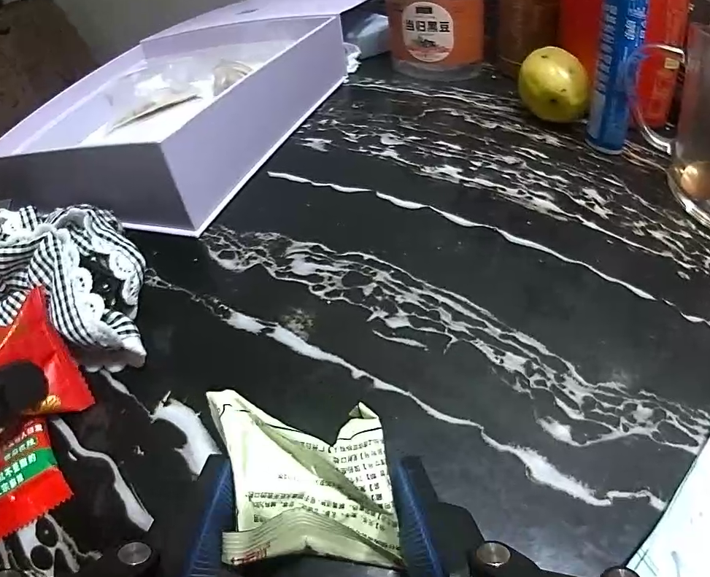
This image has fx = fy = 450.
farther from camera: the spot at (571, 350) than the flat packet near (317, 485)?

yes

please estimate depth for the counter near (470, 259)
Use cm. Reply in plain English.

It's 19.6 centimeters away.

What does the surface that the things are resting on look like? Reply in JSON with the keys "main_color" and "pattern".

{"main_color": "black", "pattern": "white marble-like veins"}

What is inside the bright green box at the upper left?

The box at the upper left is pale purple, not bright green, and it has what looks like clear plastic packaging inside.

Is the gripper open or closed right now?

The gripper is partly open, with its jaws on either side of a pale green packet.

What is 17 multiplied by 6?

It is 102.

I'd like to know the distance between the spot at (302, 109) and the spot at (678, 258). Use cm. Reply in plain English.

I'd say 25.5 centimeters.

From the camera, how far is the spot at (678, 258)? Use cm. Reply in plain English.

About 19.1 centimeters from the camera.

